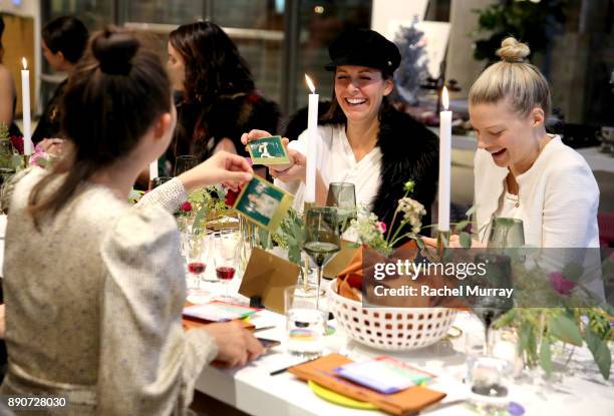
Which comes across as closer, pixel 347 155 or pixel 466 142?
pixel 347 155

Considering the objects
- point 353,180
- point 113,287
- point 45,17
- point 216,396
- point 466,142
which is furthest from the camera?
point 45,17

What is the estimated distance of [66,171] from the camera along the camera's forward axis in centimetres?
150

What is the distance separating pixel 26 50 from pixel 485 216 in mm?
6485

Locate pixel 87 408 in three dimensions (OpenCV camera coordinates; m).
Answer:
(-0.39, 0.36, 1.43)

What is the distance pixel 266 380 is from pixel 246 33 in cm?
676

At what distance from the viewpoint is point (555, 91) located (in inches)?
235

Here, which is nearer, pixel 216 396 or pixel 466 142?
pixel 216 396

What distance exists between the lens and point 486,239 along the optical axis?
2.53 m

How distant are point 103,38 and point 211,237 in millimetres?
834

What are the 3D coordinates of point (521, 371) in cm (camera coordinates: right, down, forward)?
(42, 32, 158)

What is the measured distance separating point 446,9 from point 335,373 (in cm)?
434

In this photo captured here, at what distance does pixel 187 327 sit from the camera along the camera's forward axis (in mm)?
1734

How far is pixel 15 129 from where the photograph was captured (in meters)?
4.40

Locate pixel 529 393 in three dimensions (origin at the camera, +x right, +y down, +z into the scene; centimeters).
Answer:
(42, 35, 152)

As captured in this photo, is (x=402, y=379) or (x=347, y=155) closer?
(x=402, y=379)

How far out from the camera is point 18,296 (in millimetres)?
1501

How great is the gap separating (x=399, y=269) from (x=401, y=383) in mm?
318

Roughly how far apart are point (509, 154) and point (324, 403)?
1289mm

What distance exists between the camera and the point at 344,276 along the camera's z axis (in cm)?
177

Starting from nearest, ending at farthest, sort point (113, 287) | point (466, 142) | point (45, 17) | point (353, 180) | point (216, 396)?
point (113, 287)
point (216, 396)
point (353, 180)
point (466, 142)
point (45, 17)

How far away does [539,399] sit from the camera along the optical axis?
1.50m

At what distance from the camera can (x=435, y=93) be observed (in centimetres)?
514
